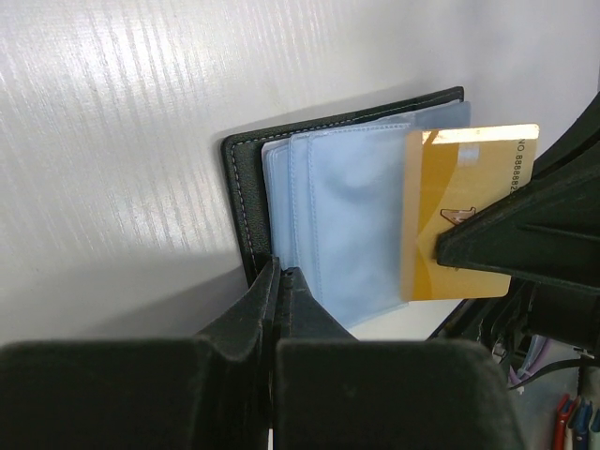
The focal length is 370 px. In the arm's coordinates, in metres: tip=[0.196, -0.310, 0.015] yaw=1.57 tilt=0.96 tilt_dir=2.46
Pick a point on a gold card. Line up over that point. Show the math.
Gold card: pixel (459, 171)
Where the gripper would land: (276, 271)
Offset right in the picture ≈ 0.064 m
Offset up in the picture ≈ 0.042 m
Picture right, in the arm's axes = (cos(yaw), sin(yaw)) = (cos(1.57), sin(1.57)) = (0.001, 1.000)
Picture up, in the arm's axes = (-sin(yaw), cos(yaw)) = (-1.000, 0.001)
Move = offset right × picture right + offset up × picture up = 0.064 × (0.001, 1.000) + 0.042 × (-1.000, 0.001) = (-0.042, 0.064) m
Goal = tip + move = (0.196, -0.310) + (-0.042, 0.064) = (0.154, -0.246) m
Distance to move = √((-0.042)² + 0.064²) = 0.077 m
Already lined up (within 0.02 m)? 0.077 ≥ 0.02, so no
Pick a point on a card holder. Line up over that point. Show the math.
Card holder: pixel (240, 149)
Where the gripper would land: (276, 271)
Offset right in the picture ≈ -0.018 m
Offset up in the picture ≈ 0.050 m
Picture right, in the arm's axes = (cos(yaw), sin(yaw)) = (cos(1.57), sin(1.57)) = (0.001, 1.000)
Picture up, in the arm's axes = (-sin(yaw), cos(yaw)) = (-1.000, 0.001)
Move = offset right × picture right + offset up × picture up = -0.018 × (0.001, 1.000) + 0.050 × (-1.000, 0.001) = (-0.050, -0.018) m
Goal = tip + move = (0.196, -0.310) + (-0.050, -0.018) = (0.146, -0.328) m
Distance to move = √((-0.050)² + (-0.018)²) = 0.053 m
Already lined up (within 0.02 m)? 0.053 ≥ 0.02, so no
